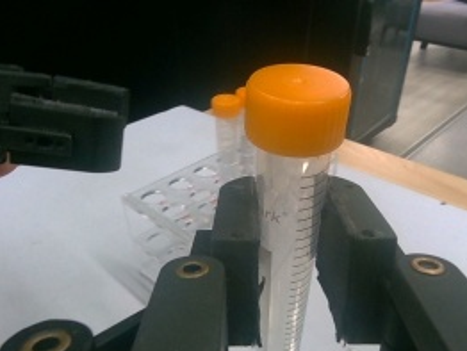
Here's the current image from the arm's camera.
**The orange cap @ (x=298, y=93) width?**
1.7 cm

